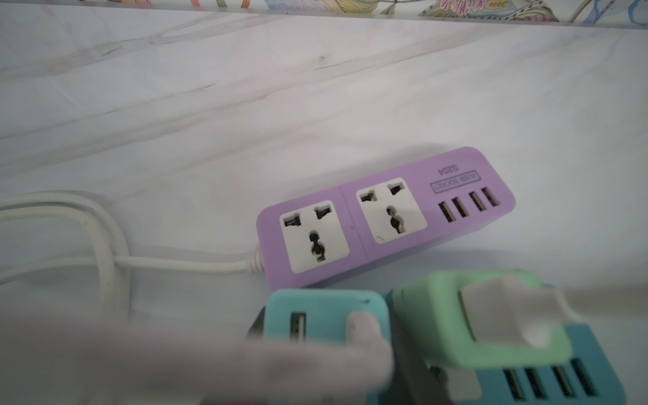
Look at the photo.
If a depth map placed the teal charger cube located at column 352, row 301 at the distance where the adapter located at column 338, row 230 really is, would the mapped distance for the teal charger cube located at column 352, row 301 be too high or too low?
too high
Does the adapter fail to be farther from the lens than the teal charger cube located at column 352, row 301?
no
